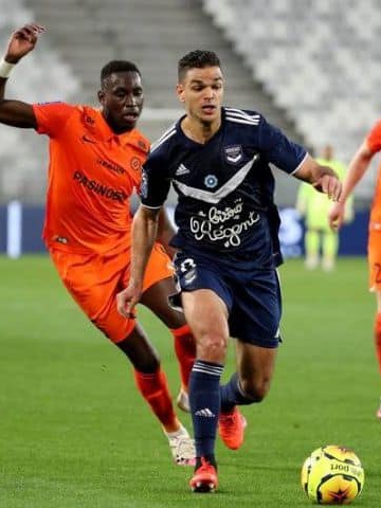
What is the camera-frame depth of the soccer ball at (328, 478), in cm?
1401.6
